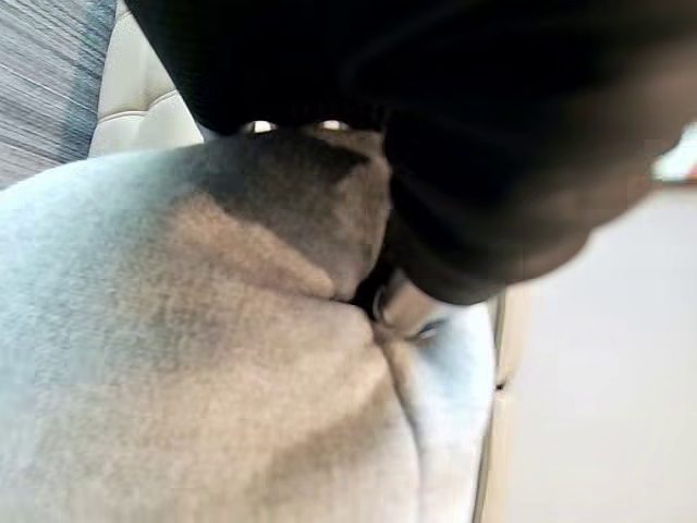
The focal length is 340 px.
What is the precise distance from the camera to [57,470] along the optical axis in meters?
0.066

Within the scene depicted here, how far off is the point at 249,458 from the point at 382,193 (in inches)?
2.72

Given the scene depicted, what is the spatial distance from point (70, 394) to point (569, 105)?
0.103 metres

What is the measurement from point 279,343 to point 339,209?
3.6cm

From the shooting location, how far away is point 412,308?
0.090 meters

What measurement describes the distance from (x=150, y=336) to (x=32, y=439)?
0.028 m

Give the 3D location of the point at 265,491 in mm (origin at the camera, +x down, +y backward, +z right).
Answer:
(44, -72, -19)

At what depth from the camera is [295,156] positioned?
3.40 inches

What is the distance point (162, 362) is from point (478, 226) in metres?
0.072

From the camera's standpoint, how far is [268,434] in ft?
0.246

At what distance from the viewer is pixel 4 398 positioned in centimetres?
6.9

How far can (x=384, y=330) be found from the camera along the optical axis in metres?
0.096

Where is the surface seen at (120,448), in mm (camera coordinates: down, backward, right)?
(34, -70, -48)

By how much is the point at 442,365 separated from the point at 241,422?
0.054 metres

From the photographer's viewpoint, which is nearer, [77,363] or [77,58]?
[77,363]

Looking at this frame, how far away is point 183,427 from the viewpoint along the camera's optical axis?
0.237 feet

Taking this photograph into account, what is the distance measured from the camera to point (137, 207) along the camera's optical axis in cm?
8.3

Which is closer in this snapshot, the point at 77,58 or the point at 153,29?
the point at 153,29

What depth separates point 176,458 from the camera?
0.070 meters

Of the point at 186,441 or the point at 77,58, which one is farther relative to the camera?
the point at 77,58

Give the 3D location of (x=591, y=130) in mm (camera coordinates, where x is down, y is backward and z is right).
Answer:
(-21, -46, 32)
